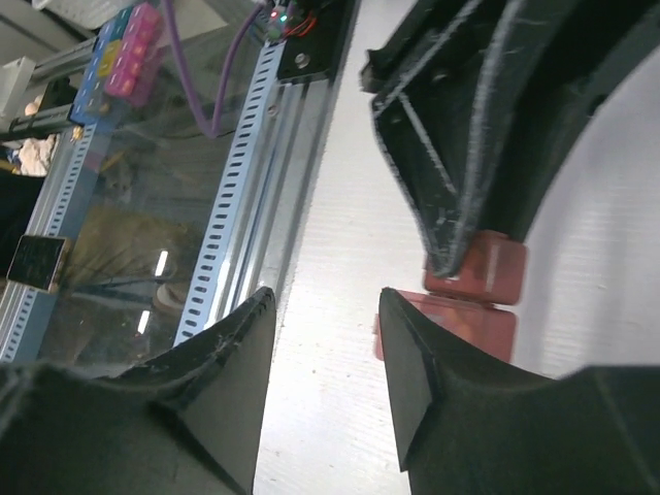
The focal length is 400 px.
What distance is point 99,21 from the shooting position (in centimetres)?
70.3

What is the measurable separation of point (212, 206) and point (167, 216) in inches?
3.14

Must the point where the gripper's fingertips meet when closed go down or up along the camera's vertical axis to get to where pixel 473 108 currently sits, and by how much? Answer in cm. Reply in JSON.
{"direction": "up", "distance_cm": 7.1}

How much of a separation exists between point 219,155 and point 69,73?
1.700 ft

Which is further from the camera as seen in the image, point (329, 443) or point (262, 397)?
point (329, 443)

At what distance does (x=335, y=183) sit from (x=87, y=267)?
389 mm

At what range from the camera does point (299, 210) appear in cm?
34.8

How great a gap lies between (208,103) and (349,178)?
24.4 cm

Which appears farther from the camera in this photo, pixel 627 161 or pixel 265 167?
pixel 265 167

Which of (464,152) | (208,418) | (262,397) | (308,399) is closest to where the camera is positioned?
(208,418)

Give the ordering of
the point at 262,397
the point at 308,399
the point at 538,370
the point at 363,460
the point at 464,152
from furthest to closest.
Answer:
1. the point at 308,399
2. the point at 363,460
3. the point at 538,370
4. the point at 464,152
5. the point at 262,397

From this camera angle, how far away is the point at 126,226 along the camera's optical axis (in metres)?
0.511

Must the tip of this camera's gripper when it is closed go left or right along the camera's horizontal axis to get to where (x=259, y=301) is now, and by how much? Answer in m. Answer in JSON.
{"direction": "left", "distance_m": 0.021}

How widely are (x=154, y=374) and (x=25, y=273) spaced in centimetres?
66.5

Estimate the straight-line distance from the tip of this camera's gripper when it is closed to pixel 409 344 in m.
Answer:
0.057

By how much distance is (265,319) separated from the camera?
0.417ft

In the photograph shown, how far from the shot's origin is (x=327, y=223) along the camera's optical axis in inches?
12.88

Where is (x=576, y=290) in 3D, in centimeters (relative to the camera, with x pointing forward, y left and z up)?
(22.3, -13.7, -2.2)

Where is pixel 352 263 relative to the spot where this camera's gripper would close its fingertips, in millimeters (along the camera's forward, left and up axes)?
(155, -17, 8)

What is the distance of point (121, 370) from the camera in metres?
0.427

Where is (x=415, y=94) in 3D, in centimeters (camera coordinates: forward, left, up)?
(16.4, -3.4, 6.4)

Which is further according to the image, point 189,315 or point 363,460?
point 189,315

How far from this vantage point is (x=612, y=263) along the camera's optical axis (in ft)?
0.712

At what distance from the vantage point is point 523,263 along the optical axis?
15.9cm

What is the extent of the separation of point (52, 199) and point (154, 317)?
0.371 metres

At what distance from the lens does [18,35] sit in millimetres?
1850

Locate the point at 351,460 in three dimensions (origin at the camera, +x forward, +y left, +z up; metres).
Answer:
(0.264, -0.013, -0.139)
